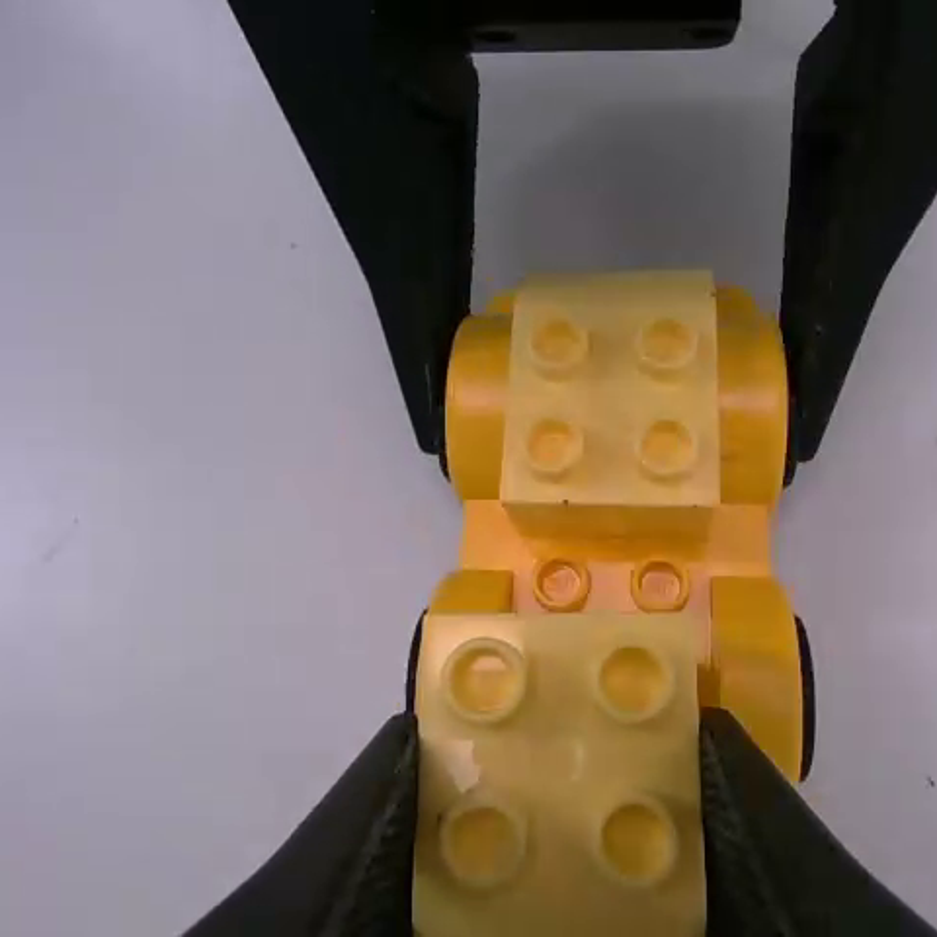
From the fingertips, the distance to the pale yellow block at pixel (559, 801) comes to 1.3 cm.
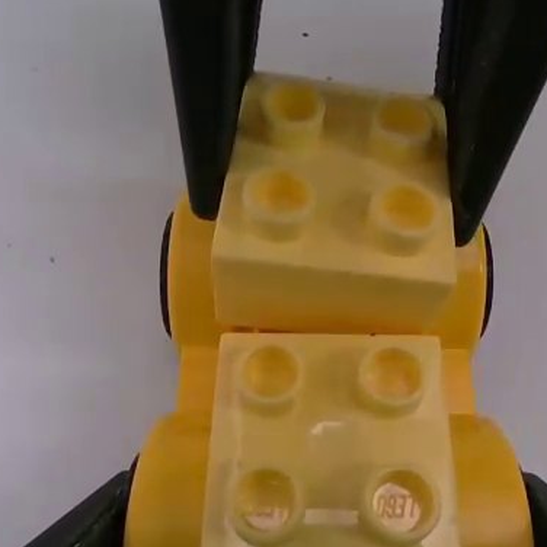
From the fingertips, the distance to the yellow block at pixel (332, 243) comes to 4.5 cm.
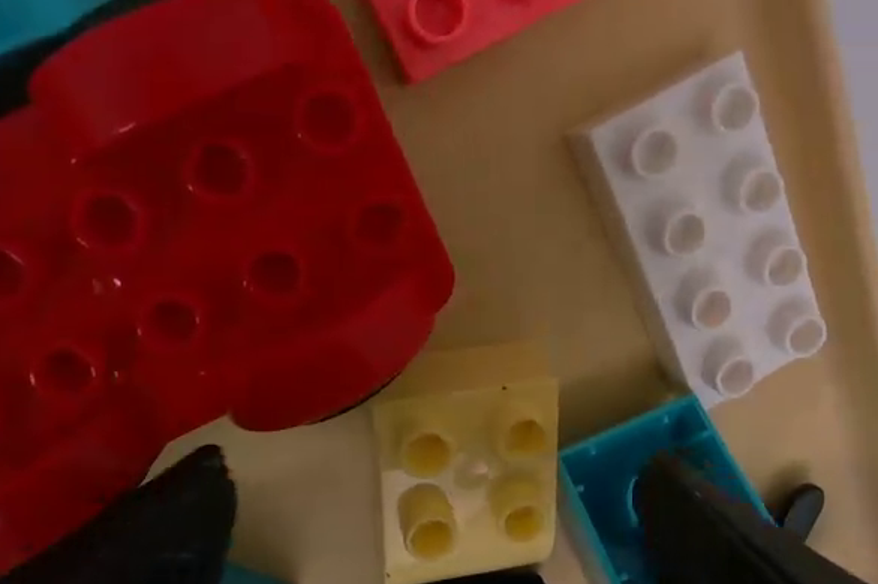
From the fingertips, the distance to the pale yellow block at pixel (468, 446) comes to 1.0 cm.
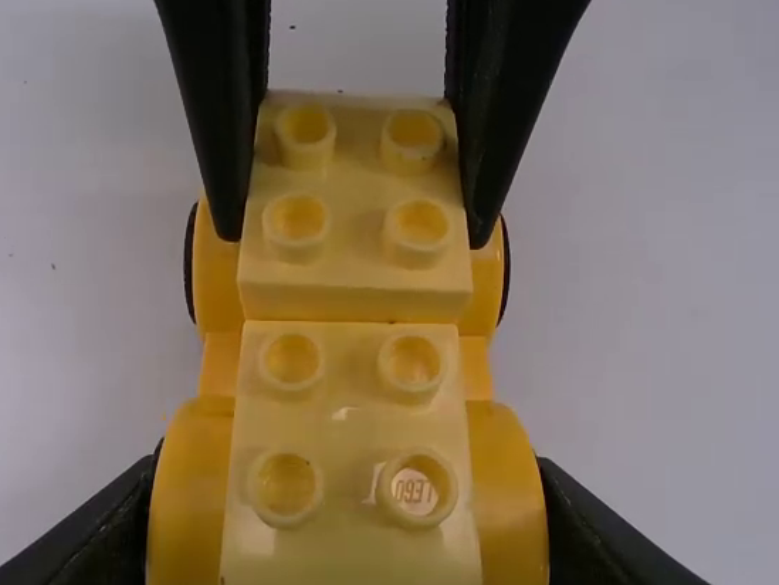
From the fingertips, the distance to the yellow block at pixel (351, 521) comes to 2.8 cm.
